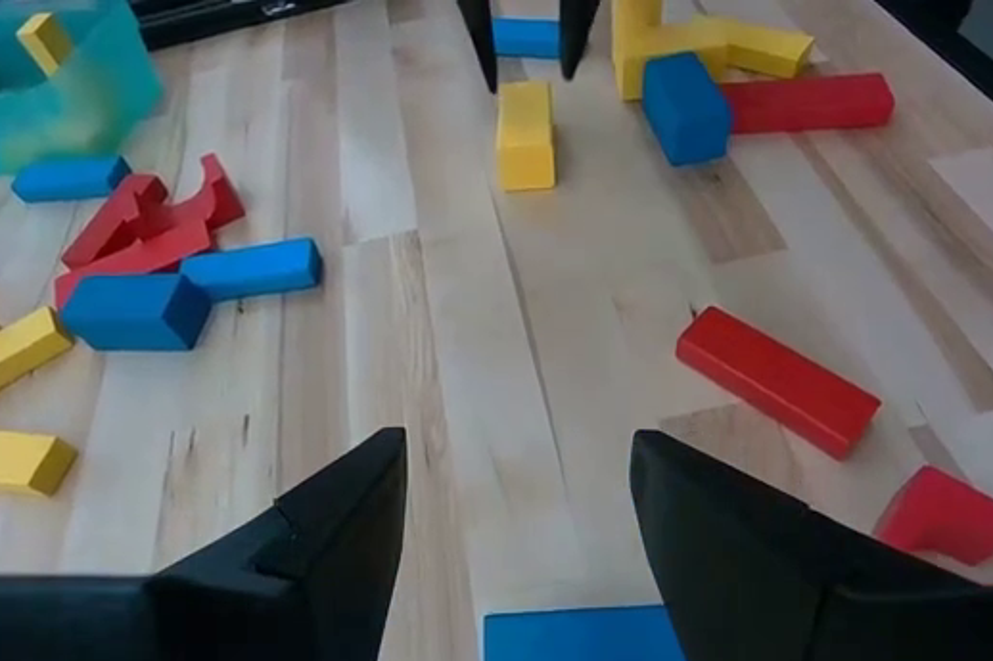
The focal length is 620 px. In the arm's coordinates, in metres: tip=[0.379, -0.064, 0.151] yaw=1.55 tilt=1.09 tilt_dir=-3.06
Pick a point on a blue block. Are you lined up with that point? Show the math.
Blue block: at (587, 648)
Going straight down, the gripper lands at: (575, 657)
Gap right in the image ≈ 0.004 m
Gap up in the image ≈ 0.002 m
Image right, in the arm's axes = (cos(yaw), sin(yaw)) = (cos(1.55), sin(1.55)) = (0.021, 1.000)
Image up, in the arm's axes = (-sin(yaw), cos(yaw)) = (-1.000, 0.021)
Move = gap right · image right + gap up · image up = 0.004 · (0.021, 1.000) + 0.002 · (-1.000, 0.021) = (-0.002, 0.004) m
Target = tip + move = (0.379, -0.064) + (-0.002, 0.004) = (0.377, -0.060) m
Length of the move = √((-0.002)² + 0.004²) = 0.004 m
Lined up (within 0.02 m)? 0.004 < 0.02, so yes
